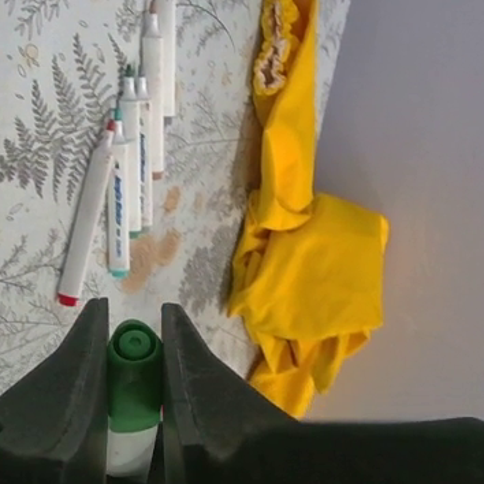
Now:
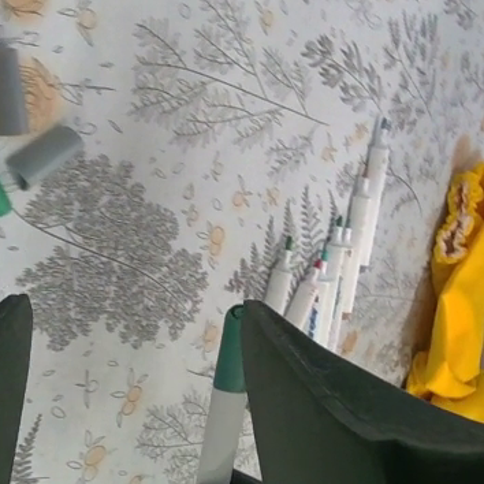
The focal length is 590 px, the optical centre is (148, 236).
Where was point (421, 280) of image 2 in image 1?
[245, 117]
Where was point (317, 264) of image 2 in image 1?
[111, 126]
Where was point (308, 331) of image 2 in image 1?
[113, 203]
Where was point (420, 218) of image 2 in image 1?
[232, 49]
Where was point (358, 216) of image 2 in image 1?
[152, 61]
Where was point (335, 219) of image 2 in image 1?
[124, 69]
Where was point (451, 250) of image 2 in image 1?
[270, 80]
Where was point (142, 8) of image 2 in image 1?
out of view
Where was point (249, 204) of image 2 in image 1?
out of view
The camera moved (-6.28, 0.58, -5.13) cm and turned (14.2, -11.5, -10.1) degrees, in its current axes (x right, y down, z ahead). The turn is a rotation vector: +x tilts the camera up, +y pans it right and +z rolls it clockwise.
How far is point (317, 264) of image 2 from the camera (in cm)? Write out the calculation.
Match in image 1: (111, 126)
Lens distortion: small
Corrected for the turn = (111, 126) rotated by (-14.2, 11.5, 10.1) degrees = (237, 279)
Parallax in x = 237 − 317 = -80 px
Pixels from centre = 237 − 148 = 89 px
Depth = (focal length × move right − pixels from centre × move ahead) / parallax = (590 × (-6.28) − 89 × (-5.13)) / (-80) = (-3705.2 − (-456.57)) / (-80) = -3248.63 / (-80) = 40.6 cm
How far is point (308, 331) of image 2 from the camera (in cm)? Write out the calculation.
Match in image 1: (113, 203)
Lens distortion: small
Corrected for the turn = (113, 203) rotated by (-14.2, 11.5, 10.1) degrees = (226, 356)
Parallax in x = 226 − 308 = -82 px
Pixels from centre = 226 − 148 = 78 px
Depth = (focal length × move right − pixels from centre × move ahead) / parallax = (590 × (-6.28) − 78 × (-5.13)) / (-82) = (-3705.2 − (-400.14)) / (-82) = -3305.06 / (-82) = 40.3 cm
